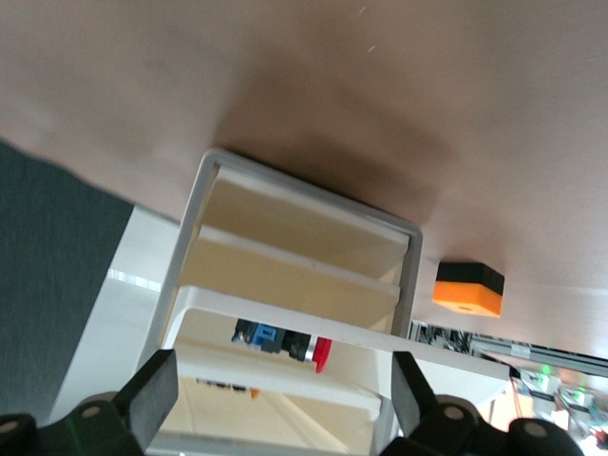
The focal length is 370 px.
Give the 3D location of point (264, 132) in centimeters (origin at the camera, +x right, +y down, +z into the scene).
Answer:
(-3.9, -9.3, 34.3)

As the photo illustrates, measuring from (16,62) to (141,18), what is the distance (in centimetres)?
18.9

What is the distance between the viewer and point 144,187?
639mm

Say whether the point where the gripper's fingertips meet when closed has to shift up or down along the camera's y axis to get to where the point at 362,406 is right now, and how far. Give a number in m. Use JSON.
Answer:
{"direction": "down", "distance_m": 0.135}

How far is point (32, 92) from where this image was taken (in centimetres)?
39.2

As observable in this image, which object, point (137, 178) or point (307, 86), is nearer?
point (307, 86)

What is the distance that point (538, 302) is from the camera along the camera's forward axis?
672 mm

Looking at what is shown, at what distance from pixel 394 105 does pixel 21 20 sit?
28.7cm

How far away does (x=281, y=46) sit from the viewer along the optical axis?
0.757 feet

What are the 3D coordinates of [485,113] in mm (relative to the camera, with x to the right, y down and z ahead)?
(117, -78, 239)

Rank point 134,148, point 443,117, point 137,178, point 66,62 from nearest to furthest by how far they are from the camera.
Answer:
1. point 443,117
2. point 66,62
3. point 134,148
4. point 137,178

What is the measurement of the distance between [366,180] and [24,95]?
39.0cm

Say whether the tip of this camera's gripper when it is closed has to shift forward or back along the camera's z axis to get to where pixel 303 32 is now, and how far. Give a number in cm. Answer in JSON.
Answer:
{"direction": "forward", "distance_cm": 5.2}

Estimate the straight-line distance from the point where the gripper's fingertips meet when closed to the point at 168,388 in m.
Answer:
0.049

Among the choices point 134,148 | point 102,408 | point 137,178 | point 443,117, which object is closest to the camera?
point 102,408

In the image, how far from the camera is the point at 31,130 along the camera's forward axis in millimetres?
512

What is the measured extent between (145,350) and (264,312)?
0.461ft

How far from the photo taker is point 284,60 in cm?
24.2

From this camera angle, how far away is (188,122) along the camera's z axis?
0.364m

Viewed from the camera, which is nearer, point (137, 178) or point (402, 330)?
point (402, 330)

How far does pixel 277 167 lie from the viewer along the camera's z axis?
0.412 metres

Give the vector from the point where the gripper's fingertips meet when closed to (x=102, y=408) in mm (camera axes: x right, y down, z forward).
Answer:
(-49, -11, -58)

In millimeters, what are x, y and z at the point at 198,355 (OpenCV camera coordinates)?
(-105, 119, 352)

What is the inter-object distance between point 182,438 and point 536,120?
39.4cm

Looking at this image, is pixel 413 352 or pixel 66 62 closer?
pixel 413 352

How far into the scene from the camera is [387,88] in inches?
9.55

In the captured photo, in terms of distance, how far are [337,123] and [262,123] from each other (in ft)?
0.238
